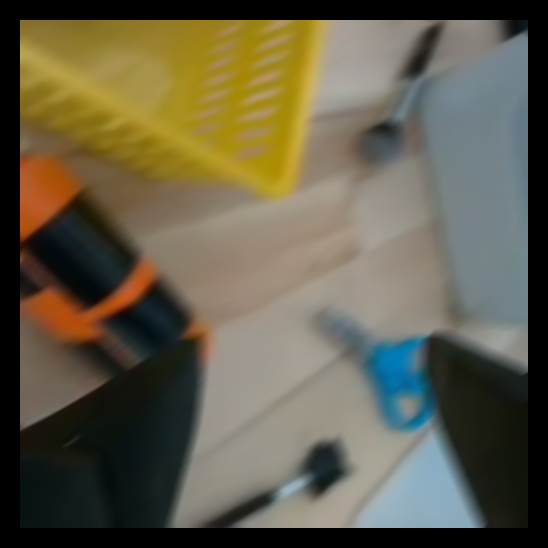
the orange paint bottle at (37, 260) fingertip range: 7.4 centimeters
